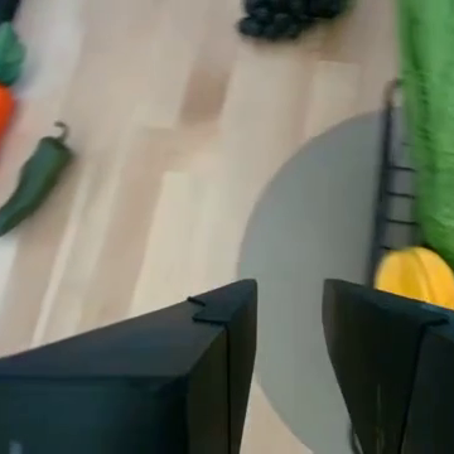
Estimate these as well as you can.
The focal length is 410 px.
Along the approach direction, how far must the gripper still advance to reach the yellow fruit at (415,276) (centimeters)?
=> 21.2
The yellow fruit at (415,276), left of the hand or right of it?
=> right
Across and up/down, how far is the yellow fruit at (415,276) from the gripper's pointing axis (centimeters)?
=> right 12.4; down 9.7
